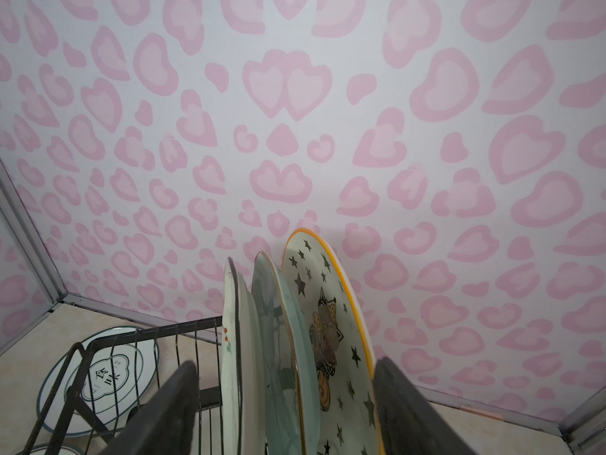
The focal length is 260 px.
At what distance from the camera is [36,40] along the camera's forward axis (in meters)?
0.359

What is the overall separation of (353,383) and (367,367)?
4.9 cm

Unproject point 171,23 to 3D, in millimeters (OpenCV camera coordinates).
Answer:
(-178, -256, 329)

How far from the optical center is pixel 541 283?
40.4 centimetres

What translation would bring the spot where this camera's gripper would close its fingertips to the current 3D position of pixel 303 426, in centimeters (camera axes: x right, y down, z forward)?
(0.8, 6.2, 6.0)

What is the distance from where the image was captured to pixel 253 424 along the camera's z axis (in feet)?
0.483

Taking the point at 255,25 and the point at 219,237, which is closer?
the point at 255,25

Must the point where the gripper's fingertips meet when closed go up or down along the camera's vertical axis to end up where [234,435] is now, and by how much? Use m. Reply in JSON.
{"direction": "down", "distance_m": 0.066}

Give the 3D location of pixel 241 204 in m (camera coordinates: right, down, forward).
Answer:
(-0.109, -0.036, 0.435)

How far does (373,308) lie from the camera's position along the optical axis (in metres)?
0.486

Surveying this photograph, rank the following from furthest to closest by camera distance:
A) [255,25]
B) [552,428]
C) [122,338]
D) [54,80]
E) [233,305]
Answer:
1. [552,428]
2. [54,80]
3. [255,25]
4. [122,338]
5. [233,305]

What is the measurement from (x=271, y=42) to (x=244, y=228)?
26.8 cm

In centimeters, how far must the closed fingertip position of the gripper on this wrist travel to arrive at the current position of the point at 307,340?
9.3

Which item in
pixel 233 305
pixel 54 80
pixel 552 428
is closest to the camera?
pixel 233 305

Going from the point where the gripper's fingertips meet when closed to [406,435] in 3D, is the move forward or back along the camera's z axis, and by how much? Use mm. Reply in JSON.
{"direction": "back", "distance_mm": 26}

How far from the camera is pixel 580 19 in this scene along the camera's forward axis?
0.274 m

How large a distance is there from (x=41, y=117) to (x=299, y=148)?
0.465 metres

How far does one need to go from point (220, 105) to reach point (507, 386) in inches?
27.42

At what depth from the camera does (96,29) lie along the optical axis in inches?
13.52

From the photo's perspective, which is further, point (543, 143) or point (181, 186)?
point (181, 186)

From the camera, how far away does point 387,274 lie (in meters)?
0.446

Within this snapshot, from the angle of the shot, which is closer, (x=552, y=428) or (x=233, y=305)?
(x=233, y=305)

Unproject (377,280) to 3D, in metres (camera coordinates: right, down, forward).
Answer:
(0.127, 0.086, 0.455)

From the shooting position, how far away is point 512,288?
0.417 meters

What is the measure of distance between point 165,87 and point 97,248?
1.323 feet

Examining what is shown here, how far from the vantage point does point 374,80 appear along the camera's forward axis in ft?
1.066

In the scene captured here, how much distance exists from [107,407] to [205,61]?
573mm
